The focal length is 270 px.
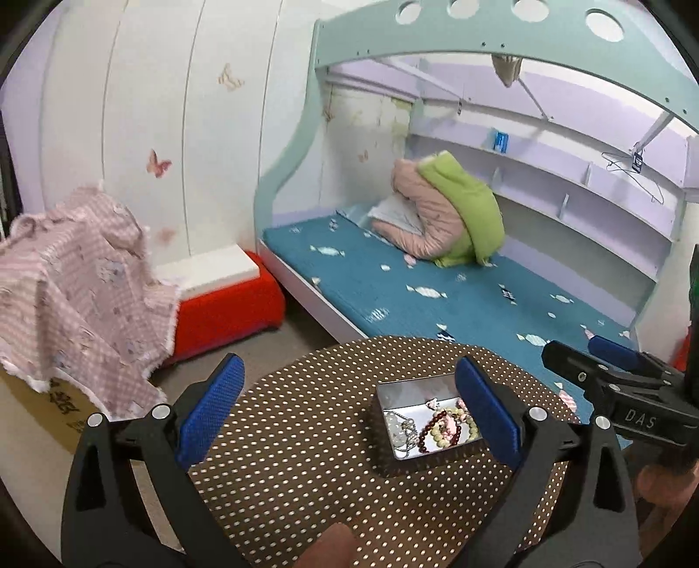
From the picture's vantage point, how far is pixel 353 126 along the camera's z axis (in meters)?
1.459

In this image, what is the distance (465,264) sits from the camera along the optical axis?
135.8 cm

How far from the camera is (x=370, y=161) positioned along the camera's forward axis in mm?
1679

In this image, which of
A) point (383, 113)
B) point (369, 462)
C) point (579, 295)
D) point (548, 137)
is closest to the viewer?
point (369, 462)

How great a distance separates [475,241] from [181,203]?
4.763 feet

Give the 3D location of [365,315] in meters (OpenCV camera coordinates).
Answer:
(0.053, 0.119, 0.936)

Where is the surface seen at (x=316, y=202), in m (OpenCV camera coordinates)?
(-0.205, -0.476, 1.578)

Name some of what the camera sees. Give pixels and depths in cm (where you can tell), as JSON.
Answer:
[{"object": "tin", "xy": [411, 391], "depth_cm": 29.8}, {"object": "cardboard box", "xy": [44, 406]}]

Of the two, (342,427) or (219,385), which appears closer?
(219,385)

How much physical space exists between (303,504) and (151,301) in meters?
1.015

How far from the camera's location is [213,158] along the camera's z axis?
3.482ft

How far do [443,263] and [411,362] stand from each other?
1003 millimetres

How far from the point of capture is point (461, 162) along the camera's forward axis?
1.539 meters

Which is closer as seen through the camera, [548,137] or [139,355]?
[139,355]

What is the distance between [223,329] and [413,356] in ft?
3.282

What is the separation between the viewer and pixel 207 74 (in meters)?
0.808

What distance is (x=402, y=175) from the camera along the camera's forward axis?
1.354 meters

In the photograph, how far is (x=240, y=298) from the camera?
1129mm
